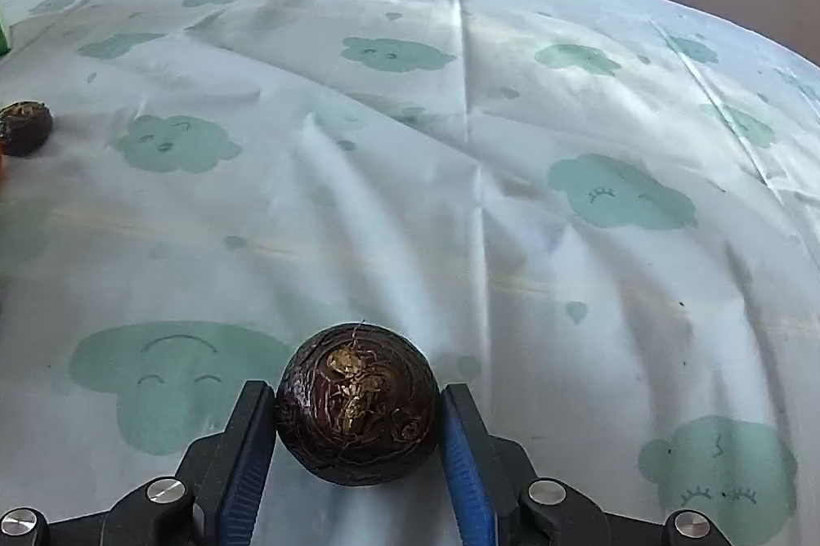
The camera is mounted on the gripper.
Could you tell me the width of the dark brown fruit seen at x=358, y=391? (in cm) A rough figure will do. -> 4 centimeters
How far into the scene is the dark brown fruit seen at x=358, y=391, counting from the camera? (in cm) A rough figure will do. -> 10 centimeters
